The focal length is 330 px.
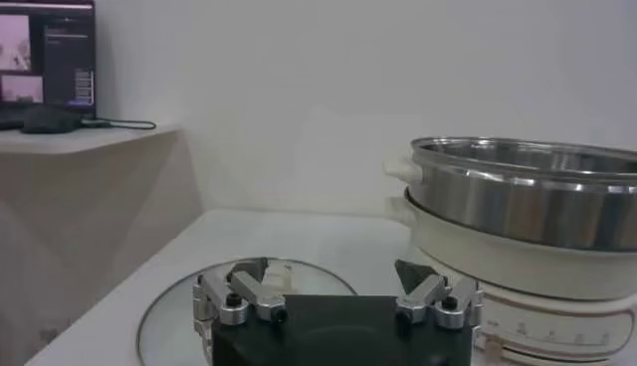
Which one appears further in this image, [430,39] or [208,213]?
[208,213]

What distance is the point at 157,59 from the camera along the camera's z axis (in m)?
0.753

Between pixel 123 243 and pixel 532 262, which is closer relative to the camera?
pixel 532 262

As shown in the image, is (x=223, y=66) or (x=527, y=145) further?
(x=223, y=66)

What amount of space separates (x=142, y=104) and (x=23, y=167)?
1.264 feet

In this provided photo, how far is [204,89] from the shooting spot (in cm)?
76.0

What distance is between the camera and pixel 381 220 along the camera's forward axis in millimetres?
752

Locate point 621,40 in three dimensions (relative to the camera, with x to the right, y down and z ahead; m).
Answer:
(0.609, -0.291, 0.657)

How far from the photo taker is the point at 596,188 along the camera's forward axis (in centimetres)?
29.6

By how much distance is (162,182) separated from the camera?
0.825 metres

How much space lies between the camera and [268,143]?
0.777 m

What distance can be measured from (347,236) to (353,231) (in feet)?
0.088

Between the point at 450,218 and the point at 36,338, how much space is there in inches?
49.93

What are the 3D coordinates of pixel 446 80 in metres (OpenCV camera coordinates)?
(0.277, -0.228, 0.714)

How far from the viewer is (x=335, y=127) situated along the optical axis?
2.480 feet

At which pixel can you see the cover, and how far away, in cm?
(178, 319), 42.5 cm

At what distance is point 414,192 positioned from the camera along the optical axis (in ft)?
1.415

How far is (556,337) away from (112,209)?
0.949m
